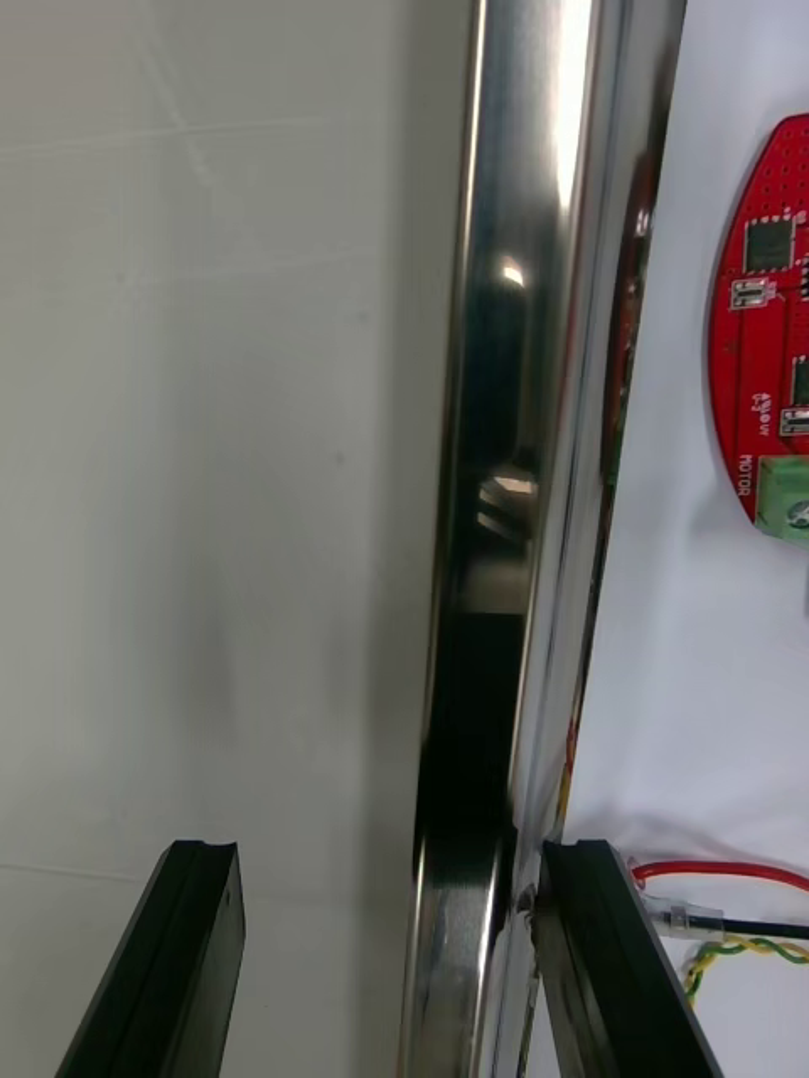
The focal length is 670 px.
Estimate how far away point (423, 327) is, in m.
0.098
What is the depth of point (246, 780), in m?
0.126
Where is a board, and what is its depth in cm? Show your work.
Location: (766, 339)
Opposite edges: (758, 154), (758, 528)
Size in pixels = 528 - 154 = 374 px
Physical size: about 4.9 cm
Depth = focal length * physical size / size in pixels = 670 * 4.9 / 374 = 8.8 cm
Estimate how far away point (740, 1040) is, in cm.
12.7
